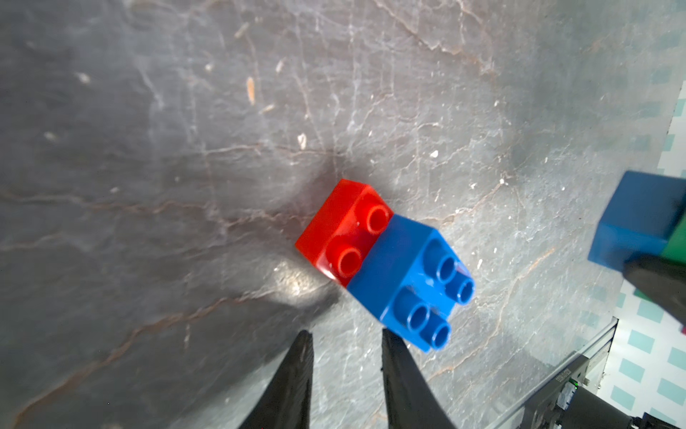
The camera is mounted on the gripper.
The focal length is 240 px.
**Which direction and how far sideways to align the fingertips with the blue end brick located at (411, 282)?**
right 22 millimetres

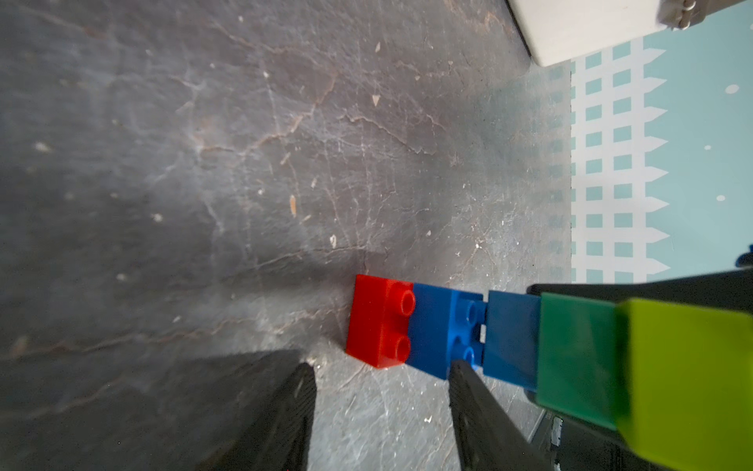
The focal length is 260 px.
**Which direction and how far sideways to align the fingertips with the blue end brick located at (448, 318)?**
right 26 millimetres

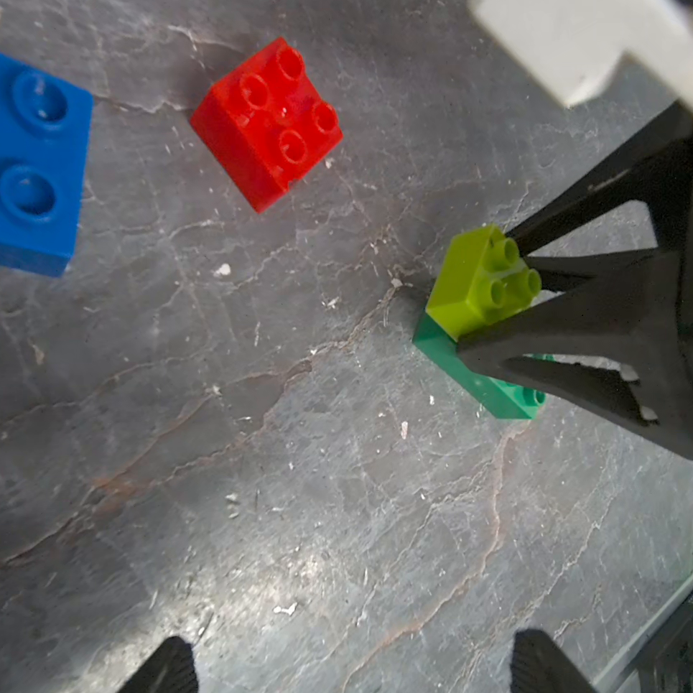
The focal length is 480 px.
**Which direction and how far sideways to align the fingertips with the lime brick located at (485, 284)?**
right 46 millimetres

